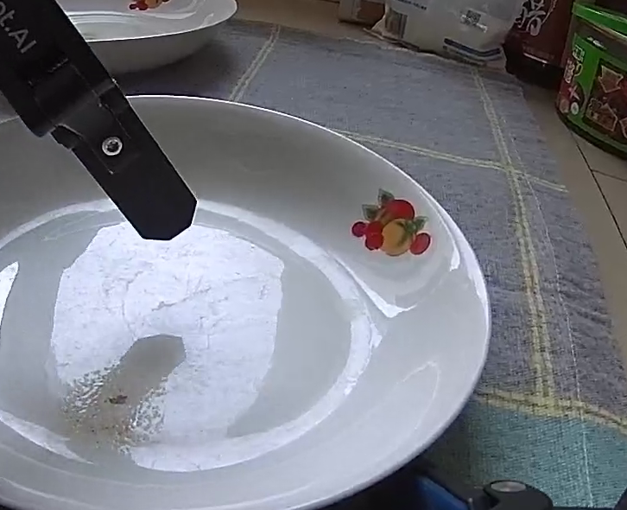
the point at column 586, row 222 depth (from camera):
297 millimetres
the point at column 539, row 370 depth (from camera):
203 millimetres
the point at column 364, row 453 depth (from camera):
126 millimetres
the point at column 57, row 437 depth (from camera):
141 millimetres
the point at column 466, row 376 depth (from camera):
137 millimetres
